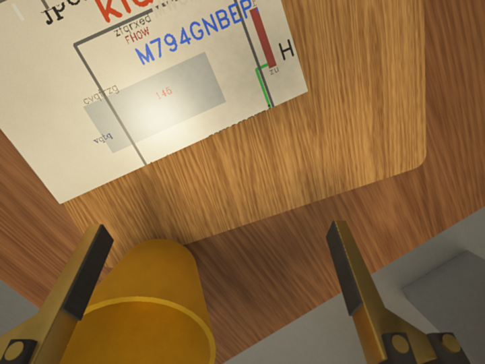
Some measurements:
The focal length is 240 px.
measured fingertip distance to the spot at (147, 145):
7 cm.
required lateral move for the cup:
Left.
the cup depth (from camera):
19 cm.
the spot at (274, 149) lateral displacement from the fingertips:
Right: 4 cm.
